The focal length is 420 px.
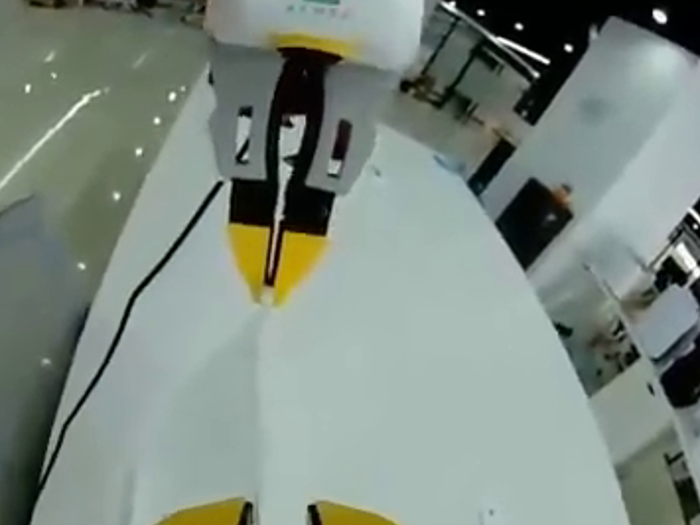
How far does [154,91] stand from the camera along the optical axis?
3.355 meters

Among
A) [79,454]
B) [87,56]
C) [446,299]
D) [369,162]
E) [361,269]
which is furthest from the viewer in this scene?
[87,56]

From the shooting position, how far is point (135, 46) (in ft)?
12.798

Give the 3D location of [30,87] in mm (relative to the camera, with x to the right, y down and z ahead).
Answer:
(-2515, -1557, 2478)

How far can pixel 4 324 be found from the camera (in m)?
0.289

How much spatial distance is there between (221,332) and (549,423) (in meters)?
0.721

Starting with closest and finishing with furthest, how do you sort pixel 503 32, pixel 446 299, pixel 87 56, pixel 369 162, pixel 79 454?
pixel 79 454 < pixel 446 299 < pixel 369 162 < pixel 87 56 < pixel 503 32

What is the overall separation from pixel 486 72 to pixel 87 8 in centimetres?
569.9

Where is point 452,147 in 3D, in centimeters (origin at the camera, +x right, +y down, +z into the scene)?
(135.2, -148.7, 515.5)

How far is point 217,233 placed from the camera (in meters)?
0.650

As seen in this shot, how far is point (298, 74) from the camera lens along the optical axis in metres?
0.190

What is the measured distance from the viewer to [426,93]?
6030mm

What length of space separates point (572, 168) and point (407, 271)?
2.533 m

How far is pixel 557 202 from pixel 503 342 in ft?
6.853

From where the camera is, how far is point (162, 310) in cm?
48.1

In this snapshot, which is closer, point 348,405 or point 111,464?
point 111,464

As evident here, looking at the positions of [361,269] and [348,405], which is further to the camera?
[361,269]

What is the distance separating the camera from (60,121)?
238.5cm

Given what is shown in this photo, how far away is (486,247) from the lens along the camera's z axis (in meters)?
1.327

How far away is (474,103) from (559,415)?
5.879 meters

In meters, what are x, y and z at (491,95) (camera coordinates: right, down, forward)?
(2.192, -2.493, 5.669)

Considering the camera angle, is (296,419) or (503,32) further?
(503,32)

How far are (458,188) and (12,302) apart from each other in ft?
5.299
